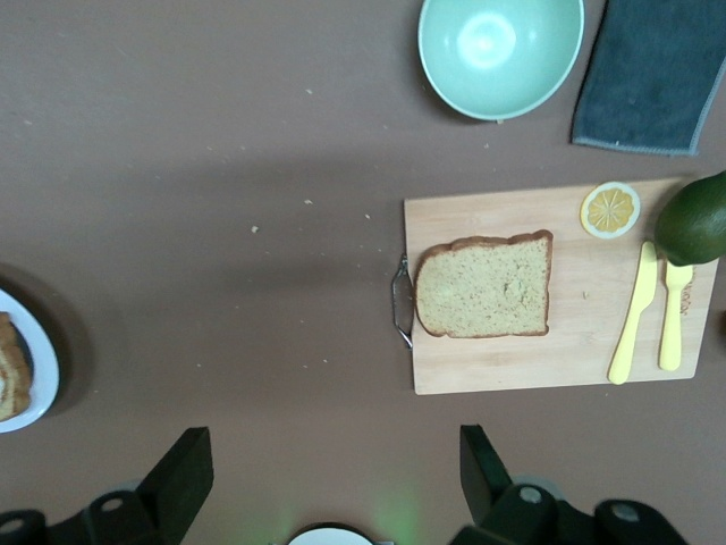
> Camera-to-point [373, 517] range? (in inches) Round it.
24 in.
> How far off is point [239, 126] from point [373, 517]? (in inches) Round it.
21 in.
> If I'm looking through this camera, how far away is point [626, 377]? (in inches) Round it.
20 in.
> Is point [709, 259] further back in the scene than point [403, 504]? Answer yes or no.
No.
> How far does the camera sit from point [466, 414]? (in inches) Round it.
22 in.
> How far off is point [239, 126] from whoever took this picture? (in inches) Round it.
17 in.
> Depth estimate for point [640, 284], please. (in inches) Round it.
19 in.
